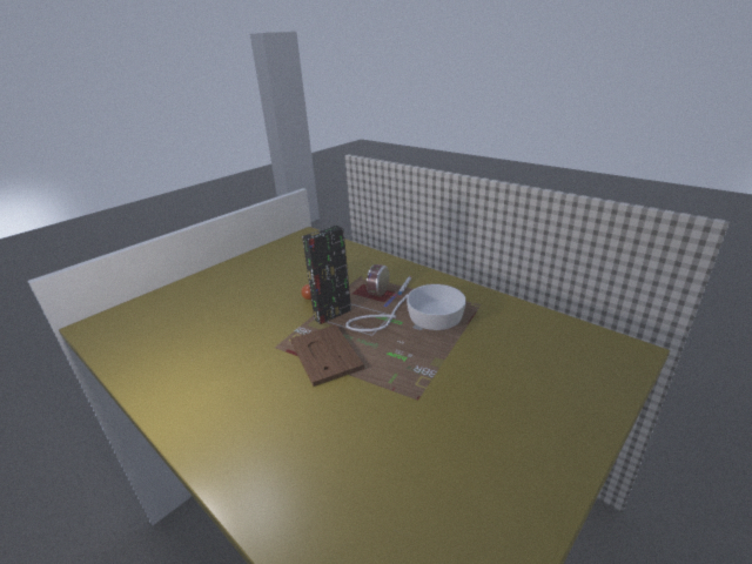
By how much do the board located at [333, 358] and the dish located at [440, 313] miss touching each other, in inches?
approximately 6.8 in
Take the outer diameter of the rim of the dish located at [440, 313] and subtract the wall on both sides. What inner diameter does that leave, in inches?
approximately 5.4 in
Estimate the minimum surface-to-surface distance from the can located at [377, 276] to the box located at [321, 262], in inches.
approximately 2.4 in
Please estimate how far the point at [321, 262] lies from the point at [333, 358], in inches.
approximately 8.9 in
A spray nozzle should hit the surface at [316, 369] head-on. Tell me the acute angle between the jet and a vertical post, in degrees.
approximately 0 deg
